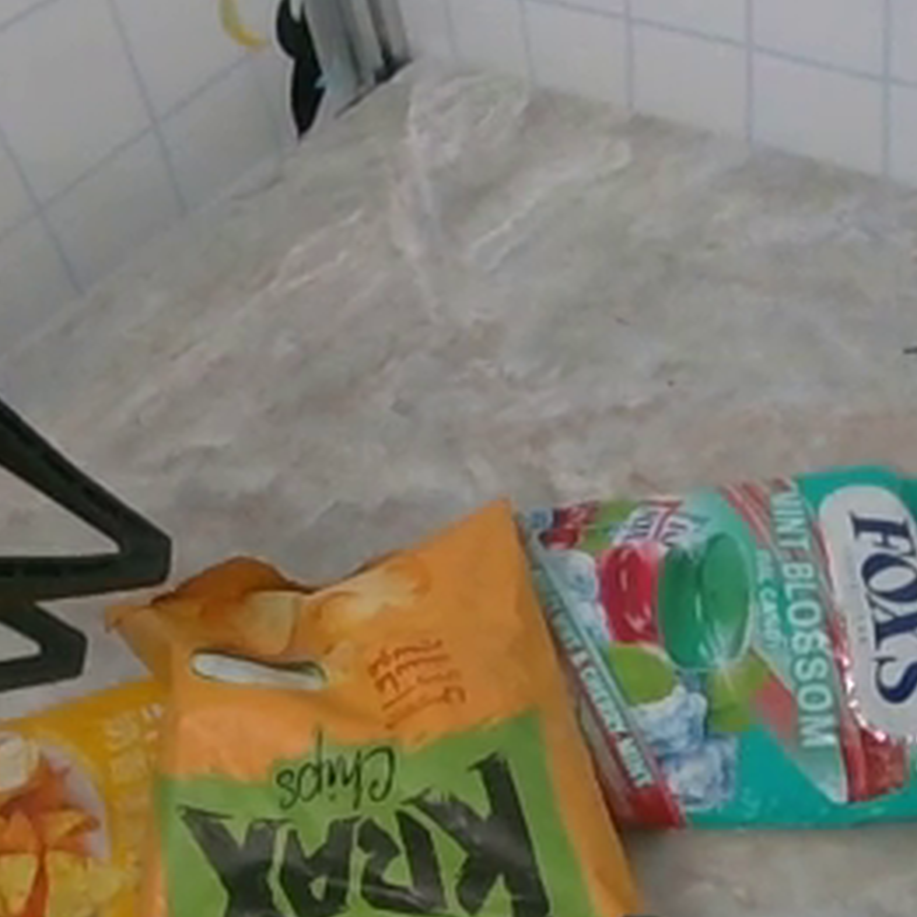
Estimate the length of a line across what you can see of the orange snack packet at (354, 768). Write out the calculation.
Real size ~ 12.5 cm
Opposite edges: (164, 775), (590, 760)
Size in the image = sqrt((590 - 164)**2 + (775 - 760)**2) = 426 px
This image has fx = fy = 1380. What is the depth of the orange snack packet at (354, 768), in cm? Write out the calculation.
Distance from the camera = focal length * real size / size in the image = 1380 * 12.5 / 426 = 40.5 cm
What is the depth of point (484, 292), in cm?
63.8
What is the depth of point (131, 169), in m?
0.793
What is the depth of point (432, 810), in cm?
38.0
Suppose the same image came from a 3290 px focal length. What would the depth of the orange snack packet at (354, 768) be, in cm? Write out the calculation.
Distance from the camera = focal length * real size / size in the image = 3290 * 12.5 / 426 = 96.5 cm
